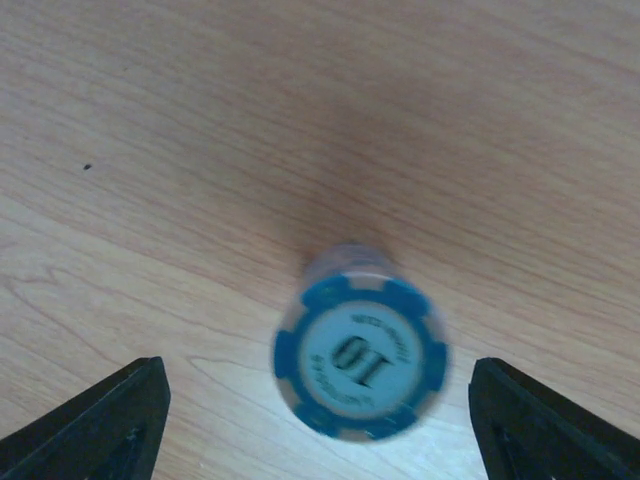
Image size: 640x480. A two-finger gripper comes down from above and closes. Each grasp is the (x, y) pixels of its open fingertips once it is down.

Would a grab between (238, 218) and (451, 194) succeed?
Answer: No

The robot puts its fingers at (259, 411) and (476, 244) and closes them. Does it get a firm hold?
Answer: Yes

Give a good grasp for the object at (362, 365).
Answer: [[251, 329], [459, 313]]

